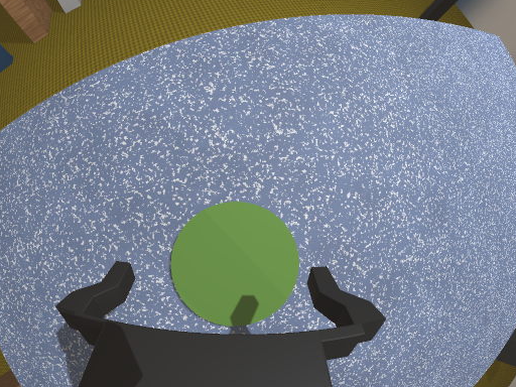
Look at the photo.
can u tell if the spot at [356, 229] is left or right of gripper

Pretty sure it's right.

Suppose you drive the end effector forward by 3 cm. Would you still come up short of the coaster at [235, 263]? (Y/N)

Y

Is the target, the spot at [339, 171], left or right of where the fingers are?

Pretty sure it's right.

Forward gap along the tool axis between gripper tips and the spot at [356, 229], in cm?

7 cm along the approach axis.

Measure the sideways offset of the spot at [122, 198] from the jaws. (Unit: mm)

Close to 85 mm to the left.

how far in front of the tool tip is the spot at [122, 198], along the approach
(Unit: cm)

It's 7 cm.

